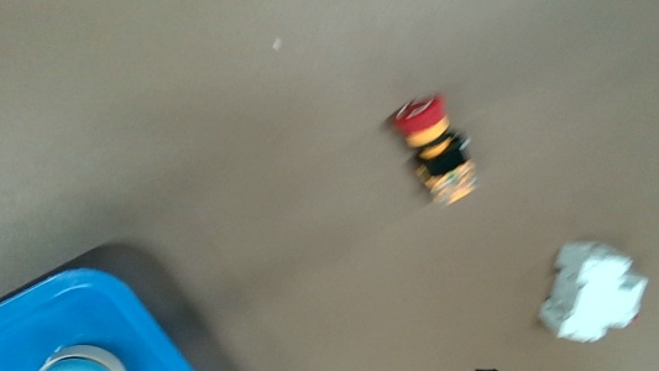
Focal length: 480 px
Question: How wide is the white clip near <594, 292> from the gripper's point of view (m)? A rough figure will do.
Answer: 0.08m

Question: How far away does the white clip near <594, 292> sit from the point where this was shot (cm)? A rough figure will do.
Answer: 41cm

